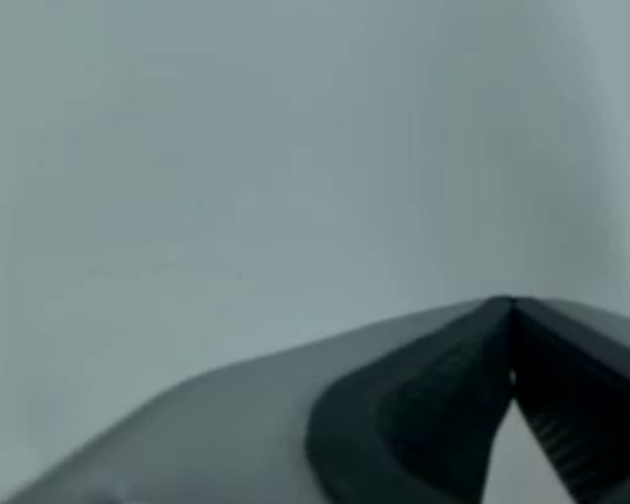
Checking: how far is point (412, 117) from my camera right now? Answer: 22.0 cm
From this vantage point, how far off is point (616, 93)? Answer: 24.6 cm
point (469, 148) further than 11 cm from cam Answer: yes
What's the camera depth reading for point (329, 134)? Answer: 21.5 cm
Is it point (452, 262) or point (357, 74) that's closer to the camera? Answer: point (357, 74)
